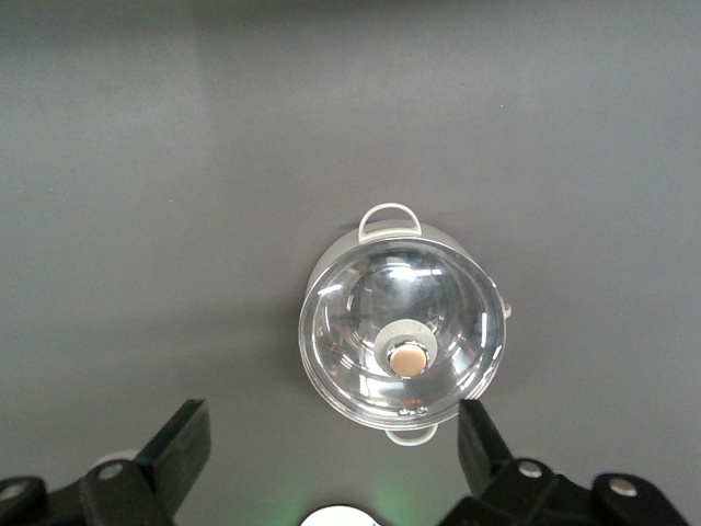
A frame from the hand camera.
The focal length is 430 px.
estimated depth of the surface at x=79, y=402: 650 mm
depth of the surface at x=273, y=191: 581 mm
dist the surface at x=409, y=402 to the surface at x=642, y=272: 404 mm
